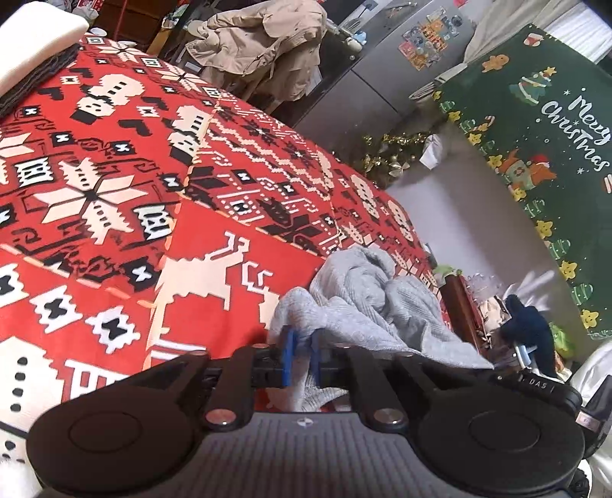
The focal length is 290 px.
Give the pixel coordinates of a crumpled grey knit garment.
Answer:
(367,302)

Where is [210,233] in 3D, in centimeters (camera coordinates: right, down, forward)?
(-8.8, -3.2, 25.3)

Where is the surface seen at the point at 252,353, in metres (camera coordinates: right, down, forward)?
(-0.019, 0.031, 0.098)

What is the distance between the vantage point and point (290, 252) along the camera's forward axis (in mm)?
316

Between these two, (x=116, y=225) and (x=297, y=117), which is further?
(x=297, y=117)

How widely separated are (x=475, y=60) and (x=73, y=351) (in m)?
1.848

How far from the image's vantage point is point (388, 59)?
4.123 ft

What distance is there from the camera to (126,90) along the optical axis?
26.3cm

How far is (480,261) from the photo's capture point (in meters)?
1.091

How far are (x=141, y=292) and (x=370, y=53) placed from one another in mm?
1683

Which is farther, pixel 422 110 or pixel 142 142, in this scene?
pixel 422 110

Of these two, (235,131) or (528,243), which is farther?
(528,243)

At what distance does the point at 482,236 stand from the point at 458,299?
551 mm

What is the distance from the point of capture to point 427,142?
53.40 inches

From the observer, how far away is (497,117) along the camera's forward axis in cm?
95.1

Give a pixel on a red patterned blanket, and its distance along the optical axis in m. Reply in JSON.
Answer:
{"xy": [115, 214], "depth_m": 0.189}

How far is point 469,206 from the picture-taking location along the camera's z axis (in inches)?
47.07

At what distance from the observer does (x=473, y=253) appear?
3.702 feet

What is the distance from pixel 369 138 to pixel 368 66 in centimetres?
45.4
